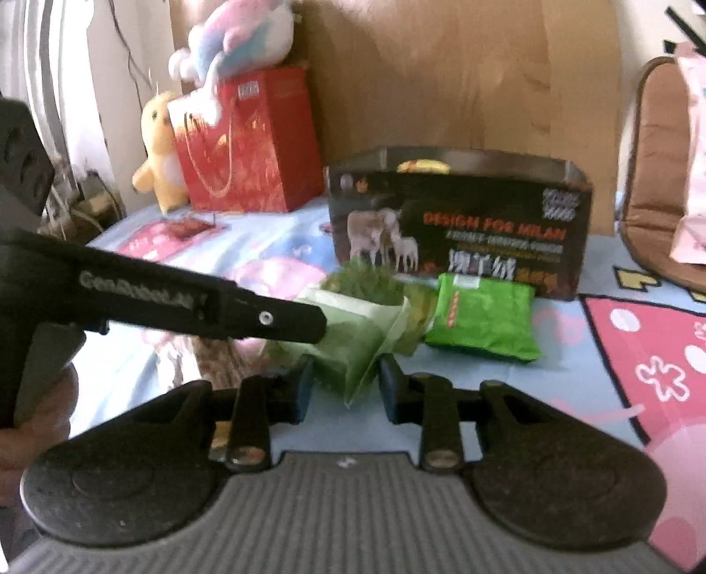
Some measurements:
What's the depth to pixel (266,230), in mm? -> Somewhere near 373 mm.
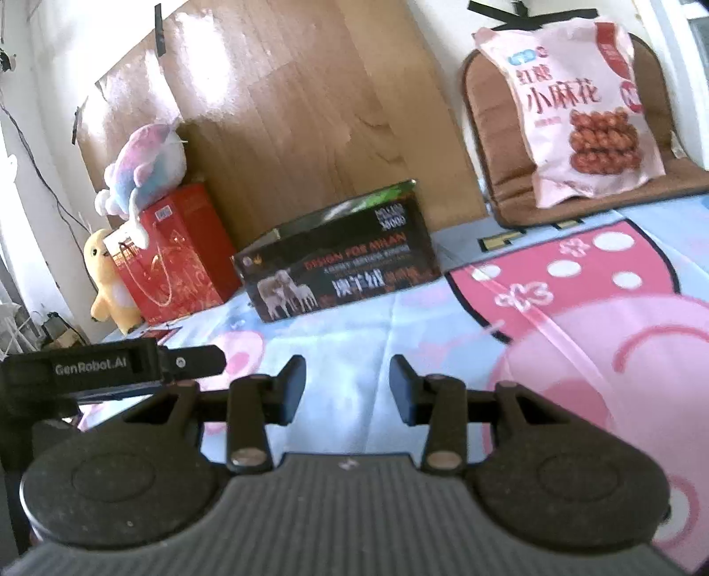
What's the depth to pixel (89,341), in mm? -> Somewhere near 640 mm.
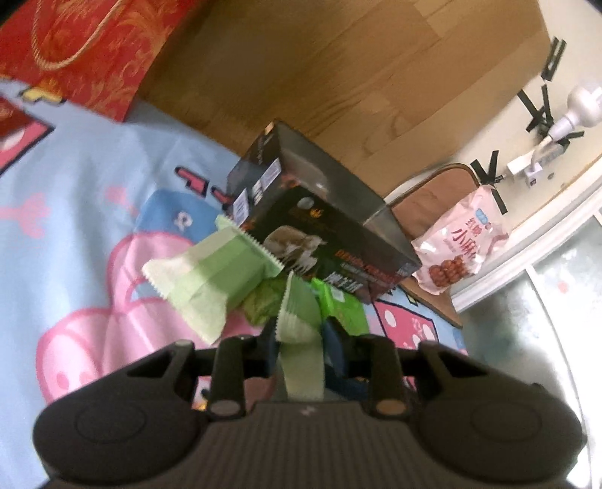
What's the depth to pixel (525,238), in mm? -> Somewhere near 588 mm.
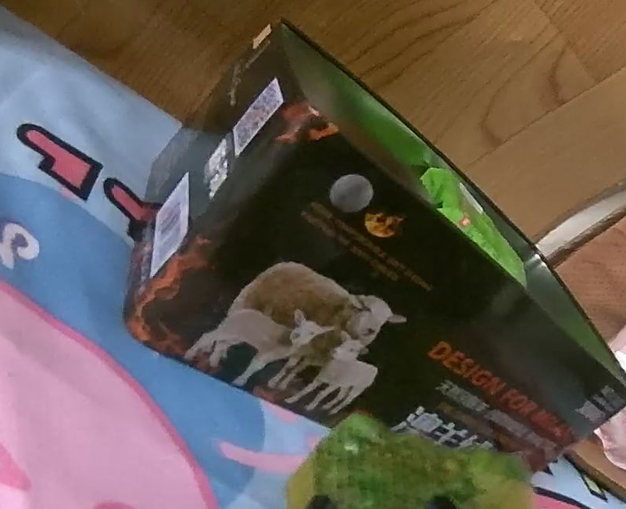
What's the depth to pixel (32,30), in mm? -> Somewhere near 253 mm.
